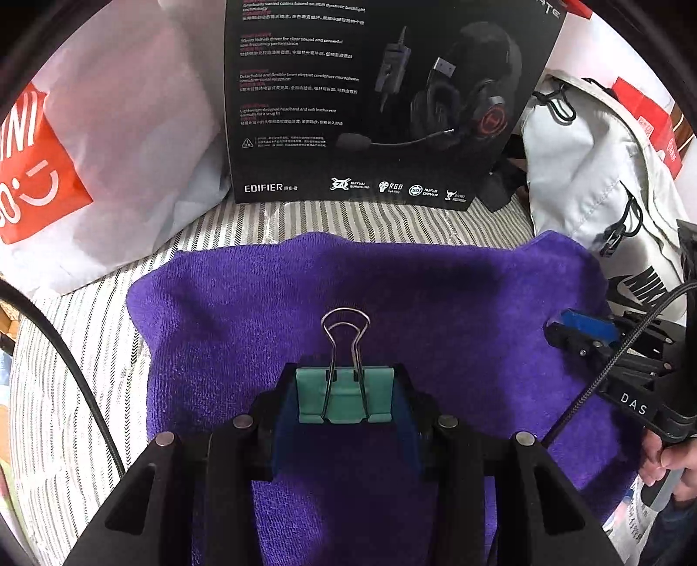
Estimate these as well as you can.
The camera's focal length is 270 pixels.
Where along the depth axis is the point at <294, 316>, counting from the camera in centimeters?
13.2
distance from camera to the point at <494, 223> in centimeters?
23.2
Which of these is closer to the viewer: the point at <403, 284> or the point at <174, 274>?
point at <174, 274>
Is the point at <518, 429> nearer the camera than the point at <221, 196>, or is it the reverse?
point at <518, 429>
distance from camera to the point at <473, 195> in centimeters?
21.2
